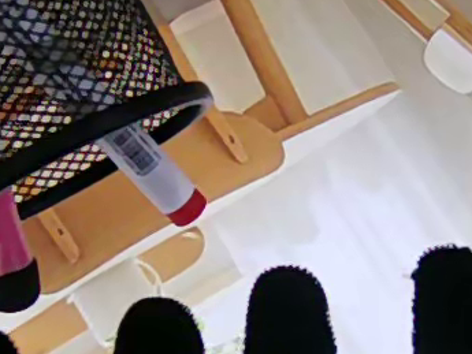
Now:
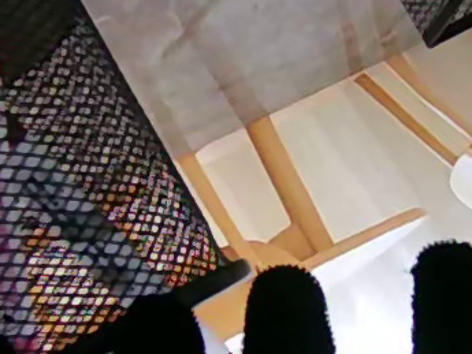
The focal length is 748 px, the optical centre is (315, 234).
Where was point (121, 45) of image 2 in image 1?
out of view
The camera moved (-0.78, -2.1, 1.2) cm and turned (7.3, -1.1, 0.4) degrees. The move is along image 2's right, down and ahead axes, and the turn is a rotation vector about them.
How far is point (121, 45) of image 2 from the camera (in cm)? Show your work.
In image 1: out of view, so can't triangulate
Depth by eye ≈ 26.9 cm
